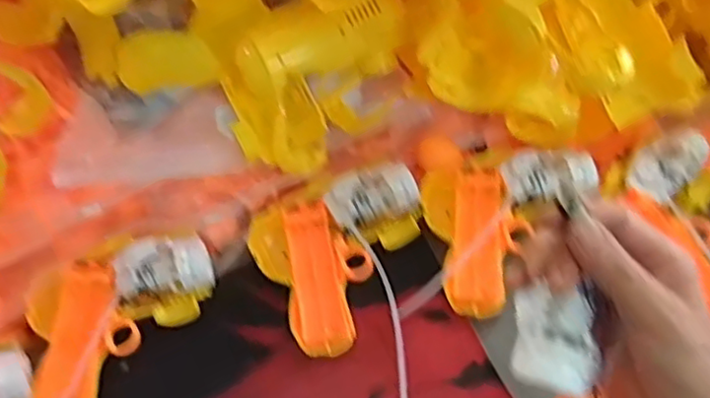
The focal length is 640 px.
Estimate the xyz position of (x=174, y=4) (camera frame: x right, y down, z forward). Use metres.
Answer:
(-0.144, -0.155, 0.513)

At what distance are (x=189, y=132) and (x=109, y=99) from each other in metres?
0.068

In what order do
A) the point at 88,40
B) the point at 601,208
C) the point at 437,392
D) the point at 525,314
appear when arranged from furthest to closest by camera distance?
the point at 88,40, the point at 437,392, the point at 525,314, the point at 601,208

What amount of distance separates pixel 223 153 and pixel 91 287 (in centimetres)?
14.1

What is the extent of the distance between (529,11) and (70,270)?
384 millimetres

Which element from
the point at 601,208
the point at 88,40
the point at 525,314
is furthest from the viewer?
the point at 88,40

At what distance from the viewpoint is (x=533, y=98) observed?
1.564ft

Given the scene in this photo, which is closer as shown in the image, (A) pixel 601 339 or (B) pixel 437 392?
(A) pixel 601 339

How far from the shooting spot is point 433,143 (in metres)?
0.537

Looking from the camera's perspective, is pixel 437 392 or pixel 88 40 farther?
pixel 88 40

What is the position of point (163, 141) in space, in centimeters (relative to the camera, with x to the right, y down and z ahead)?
(-14.5, -4.4, 48.7)

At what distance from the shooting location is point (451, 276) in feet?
1.582

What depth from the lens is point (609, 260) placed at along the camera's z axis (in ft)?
0.974

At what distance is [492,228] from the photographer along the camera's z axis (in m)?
0.496

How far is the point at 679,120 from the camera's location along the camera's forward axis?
54.4 centimetres

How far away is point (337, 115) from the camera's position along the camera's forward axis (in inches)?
20.14

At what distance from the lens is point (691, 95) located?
47.2cm

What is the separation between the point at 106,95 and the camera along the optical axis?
1.629 ft

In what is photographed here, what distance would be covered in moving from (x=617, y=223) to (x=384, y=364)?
220 millimetres

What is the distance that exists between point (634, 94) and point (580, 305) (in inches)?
9.91

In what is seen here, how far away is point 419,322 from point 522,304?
5.91 inches

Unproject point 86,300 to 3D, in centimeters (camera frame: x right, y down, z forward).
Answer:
(-19.9, 7.5, 47.6)

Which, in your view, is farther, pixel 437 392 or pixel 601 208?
pixel 437 392
